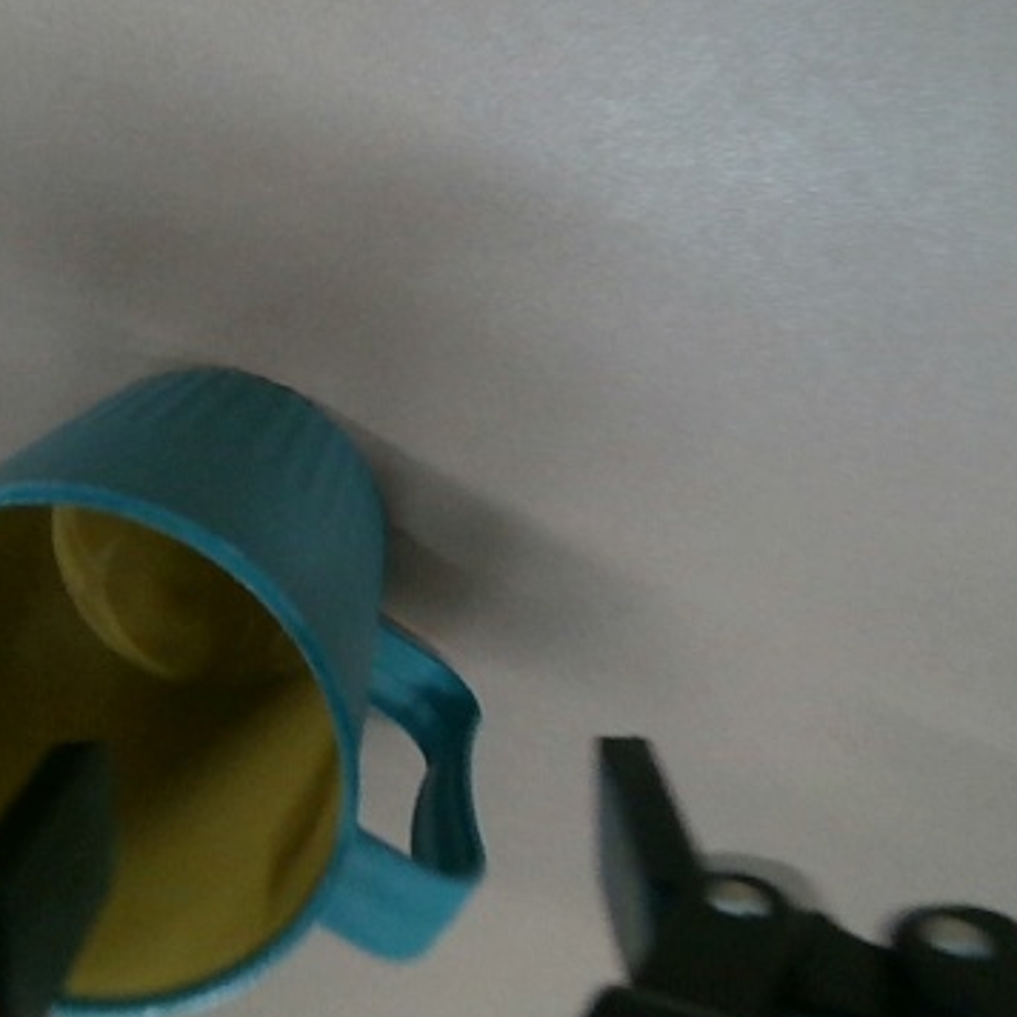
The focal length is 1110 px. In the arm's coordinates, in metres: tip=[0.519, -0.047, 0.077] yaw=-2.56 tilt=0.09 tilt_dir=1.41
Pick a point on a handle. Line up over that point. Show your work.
Handle: pixel (395, 901)
Going straight down, the gripper lands at: (351, 781)
Error right in the image ≈ 0.006 m
Error up in the image ≈ -0.020 m
Image right, in the arm's axes = (cos(yaw), sin(yaw)) = (cos(-2.56), sin(-2.56)) = (-0.836, -0.549)
Image up, in the arm's axes = (-sin(yaw), cos(yaw)) = (0.549, -0.836)
Move = error right × image right + error up × image up = 0.006 × (-0.836, -0.549) + (-0.020) × (0.549, -0.836) = (-0.016, 0.013) m
Target = tip + move = (0.519, -0.047) + (-0.016, 0.013) = (0.503, -0.034) m
Length of the move = √((-0.016)² + 0.013²) = 0.021 m
Lined up before the move (within 0.02 m)? 0.021 ≥ 0.02, so no
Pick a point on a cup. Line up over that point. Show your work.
Cup: pixel (161, 587)
Going straight down, the gripper lands at: (351, 781)
Error right in the image ≈ -0.049 m
Error up in the image ≈ 0.004 m
Image right, in the arm's axes = (cos(yaw), sin(yaw)) = (cos(-2.56), sin(-2.56)) = (-0.836, -0.549)
Image up, in the arm's axes = (-sin(yaw), cos(yaw)) = (0.549, -0.836)
Move = error right × image right + error up × image up = -0.049 × (-0.836, -0.549) + 0.004 × (0.549, -0.836) = (0.043, 0.024) m
Target = tip + move = (0.519, -0.047) + (0.043, 0.024) = (0.562, -0.023) m
Length of the move = √(0.043² + 0.024²) = 0.049 m
Lined up before the move (within 0.02 m)? 0.049 ≥ 0.02, so no
